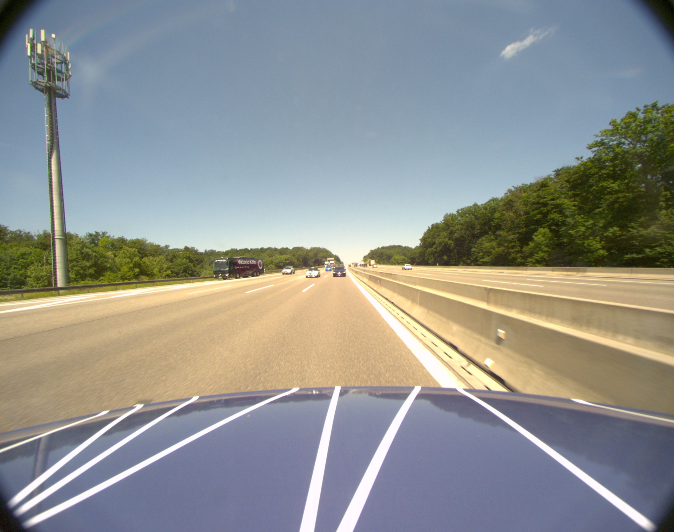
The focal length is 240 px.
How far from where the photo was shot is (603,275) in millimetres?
21133

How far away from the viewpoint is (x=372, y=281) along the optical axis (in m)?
16.1

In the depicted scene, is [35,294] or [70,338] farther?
[35,294]

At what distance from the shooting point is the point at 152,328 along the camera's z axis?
6792 mm

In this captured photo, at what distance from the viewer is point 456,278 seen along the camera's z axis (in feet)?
76.5

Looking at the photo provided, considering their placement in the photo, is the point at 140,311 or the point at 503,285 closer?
the point at 140,311

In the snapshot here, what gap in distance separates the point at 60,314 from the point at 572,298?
69.1ft

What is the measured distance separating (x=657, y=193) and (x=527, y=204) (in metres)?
20.4

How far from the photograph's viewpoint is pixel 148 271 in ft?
214

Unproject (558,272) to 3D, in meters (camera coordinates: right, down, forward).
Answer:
(23.70, 0.37, 25.42)

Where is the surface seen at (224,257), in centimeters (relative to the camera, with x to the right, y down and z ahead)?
(-1800, -174, 3738)

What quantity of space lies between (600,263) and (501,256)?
19975 millimetres

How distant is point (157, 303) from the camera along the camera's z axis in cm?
1168

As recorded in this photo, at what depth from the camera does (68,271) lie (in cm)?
4007

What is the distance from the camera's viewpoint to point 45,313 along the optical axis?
977cm

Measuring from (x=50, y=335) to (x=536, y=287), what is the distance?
70.9ft

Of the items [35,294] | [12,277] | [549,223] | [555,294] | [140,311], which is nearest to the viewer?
[140,311]

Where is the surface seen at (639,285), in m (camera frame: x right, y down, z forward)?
(18.13, 1.03, 14.26)

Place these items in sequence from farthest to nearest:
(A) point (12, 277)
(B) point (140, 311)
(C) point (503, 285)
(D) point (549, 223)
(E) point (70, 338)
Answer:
(D) point (549, 223)
(A) point (12, 277)
(C) point (503, 285)
(B) point (140, 311)
(E) point (70, 338)

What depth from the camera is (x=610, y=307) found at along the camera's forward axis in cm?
798

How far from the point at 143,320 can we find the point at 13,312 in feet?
25.2

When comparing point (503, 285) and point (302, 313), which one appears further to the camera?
point (503, 285)

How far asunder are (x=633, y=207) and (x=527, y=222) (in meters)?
18.2
